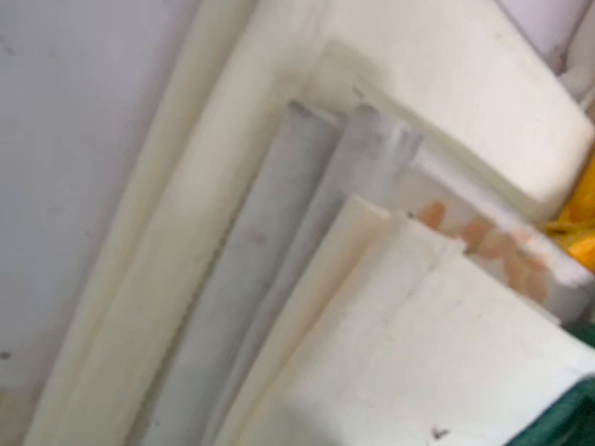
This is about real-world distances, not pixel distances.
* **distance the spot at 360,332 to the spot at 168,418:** 1.5 in
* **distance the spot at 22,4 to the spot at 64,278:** 1.5 in
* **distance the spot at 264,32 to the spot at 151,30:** 0.7 in
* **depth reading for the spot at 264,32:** 3.0 in
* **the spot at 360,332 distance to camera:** 3.1 in
